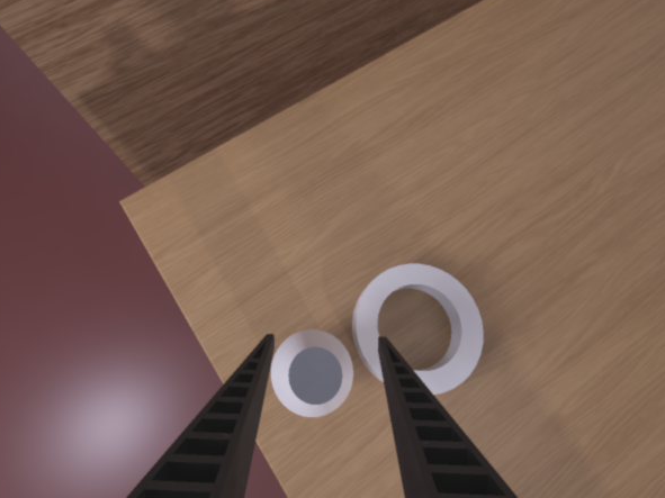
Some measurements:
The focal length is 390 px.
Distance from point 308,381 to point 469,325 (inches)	7.8
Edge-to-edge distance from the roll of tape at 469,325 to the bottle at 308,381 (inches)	0.8
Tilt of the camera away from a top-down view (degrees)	16
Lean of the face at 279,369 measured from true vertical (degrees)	26
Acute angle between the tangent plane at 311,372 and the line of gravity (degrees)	90
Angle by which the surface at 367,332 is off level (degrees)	0
